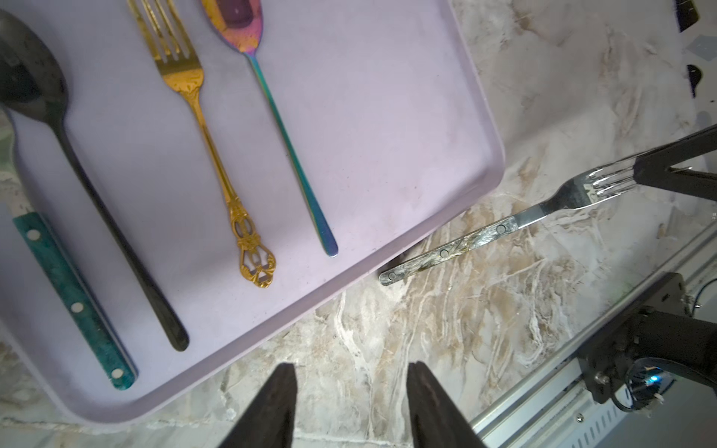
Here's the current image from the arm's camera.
**hmm, the lilac plastic tray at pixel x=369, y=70... left of my hand or right?
1) left 2) right**
2

**For the TCP to reach the spoon at pixel x=235, y=16, what translation is needed in the TCP frame?
1) right: 8 centimetres; up: 13 centimetres; forward: 15 centimetres 2) left: 8 centimetres; up: 13 centimetres; forward: 15 centimetres 3) right: 8 centimetres; down: 13 centimetres; forward: 15 centimetres 4) left: 8 centimetres; down: 13 centimetres; forward: 15 centimetres**
2

**How far forward of the tool tip is the lilac plastic tray, along the tool axis?
1) 18 centimetres 2) 9 centimetres**
1

**In the robot's wrist image, does the tool tip move up or down to aim at the lilac plastic tray?
1) down 2) up**
2

